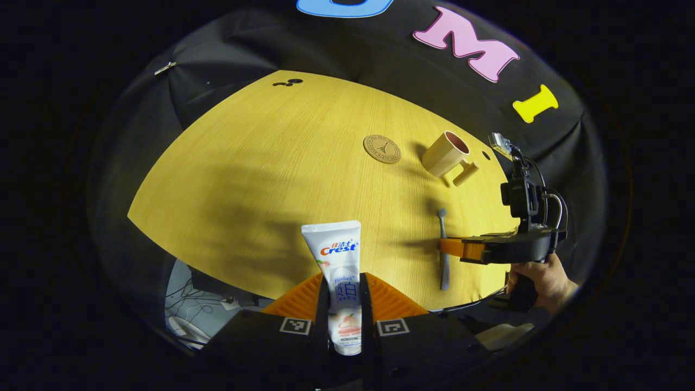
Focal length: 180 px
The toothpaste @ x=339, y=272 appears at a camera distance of 111 millimeters.
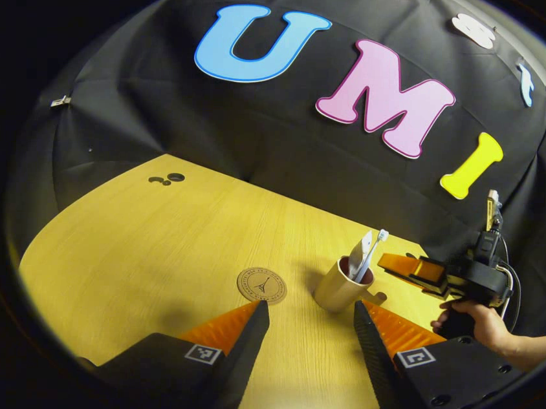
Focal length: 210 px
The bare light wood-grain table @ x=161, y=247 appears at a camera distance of 338 millimeters.
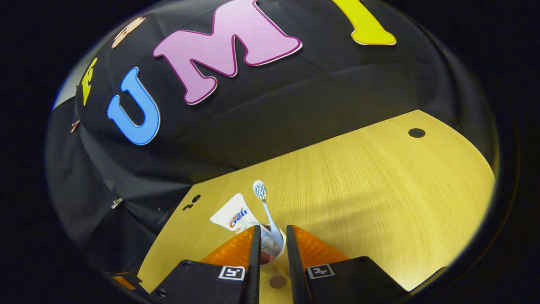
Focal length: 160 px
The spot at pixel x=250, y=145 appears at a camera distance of 501 millimeters.
